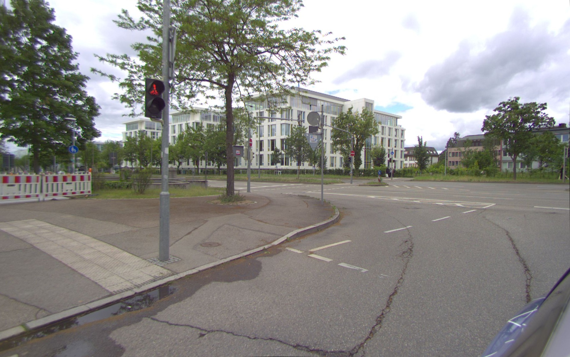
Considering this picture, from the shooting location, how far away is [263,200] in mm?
13477

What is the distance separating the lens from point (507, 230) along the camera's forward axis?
25.5ft

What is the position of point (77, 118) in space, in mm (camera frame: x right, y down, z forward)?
(-14030, -3748, 20346)

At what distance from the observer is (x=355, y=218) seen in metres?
9.80

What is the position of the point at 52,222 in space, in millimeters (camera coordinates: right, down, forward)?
(-5551, 1109, 7164)

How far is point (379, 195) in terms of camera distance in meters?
18.5

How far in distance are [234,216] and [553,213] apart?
11847mm

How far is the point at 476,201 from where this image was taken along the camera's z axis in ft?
49.6

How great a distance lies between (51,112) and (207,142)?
2578cm

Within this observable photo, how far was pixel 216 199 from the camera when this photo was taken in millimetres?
12910

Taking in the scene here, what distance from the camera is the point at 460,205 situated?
1372 centimetres

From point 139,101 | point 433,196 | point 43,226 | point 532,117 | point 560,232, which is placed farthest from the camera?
point 532,117

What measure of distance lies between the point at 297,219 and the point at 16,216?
24.9ft

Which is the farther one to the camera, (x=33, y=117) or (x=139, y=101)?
(x=33, y=117)

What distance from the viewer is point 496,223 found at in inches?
344

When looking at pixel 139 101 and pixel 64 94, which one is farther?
pixel 64 94

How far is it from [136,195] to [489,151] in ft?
297

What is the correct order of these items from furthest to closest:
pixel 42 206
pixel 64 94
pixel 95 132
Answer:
1. pixel 95 132
2. pixel 64 94
3. pixel 42 206

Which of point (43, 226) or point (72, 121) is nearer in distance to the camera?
point (43, 226)

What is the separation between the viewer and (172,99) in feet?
16.1

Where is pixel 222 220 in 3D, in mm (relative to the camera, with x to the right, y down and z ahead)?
(-1566, 1172, 7849)

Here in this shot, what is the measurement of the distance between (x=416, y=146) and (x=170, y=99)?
53979mm

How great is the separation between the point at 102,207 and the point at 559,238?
1281cm
